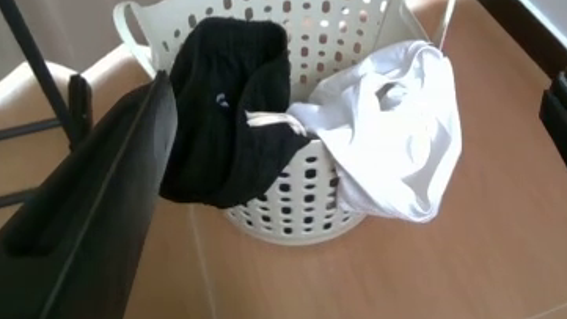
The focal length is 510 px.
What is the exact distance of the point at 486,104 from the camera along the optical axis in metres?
1.072

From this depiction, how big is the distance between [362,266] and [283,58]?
41.5cm

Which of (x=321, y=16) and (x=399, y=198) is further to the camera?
(x=321, y=16)

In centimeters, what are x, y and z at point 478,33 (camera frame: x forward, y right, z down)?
(122.5, 48.9, -31.4)

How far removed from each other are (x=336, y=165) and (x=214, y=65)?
7.16 inches

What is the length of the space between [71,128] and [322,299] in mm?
537

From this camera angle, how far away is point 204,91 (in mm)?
546

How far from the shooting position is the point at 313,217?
2.560 ft

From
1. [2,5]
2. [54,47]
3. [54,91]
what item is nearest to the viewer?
[2,5]

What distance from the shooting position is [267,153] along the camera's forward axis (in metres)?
0.548

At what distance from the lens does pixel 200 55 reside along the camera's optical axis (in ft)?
1.826

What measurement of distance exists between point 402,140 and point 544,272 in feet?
1.421

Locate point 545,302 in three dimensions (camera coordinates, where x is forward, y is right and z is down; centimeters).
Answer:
(81.3, 42.5, 23.1)

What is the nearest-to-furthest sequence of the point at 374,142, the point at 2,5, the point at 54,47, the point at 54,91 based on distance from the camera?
the point at 374,142
the point at 2,5
the point at 54,91
the point at 54,47

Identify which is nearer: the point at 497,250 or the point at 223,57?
the point at 223,57

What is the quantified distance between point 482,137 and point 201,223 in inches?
22.72

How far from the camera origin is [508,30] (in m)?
1.230

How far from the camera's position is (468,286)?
2.727ft

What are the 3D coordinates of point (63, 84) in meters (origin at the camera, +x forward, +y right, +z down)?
(1.132, -0.470, -0.165)

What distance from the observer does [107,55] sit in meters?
1.159

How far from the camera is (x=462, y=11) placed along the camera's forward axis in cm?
127.9

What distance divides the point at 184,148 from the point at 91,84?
0.686 m

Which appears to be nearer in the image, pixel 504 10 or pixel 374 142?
pixel 374 142
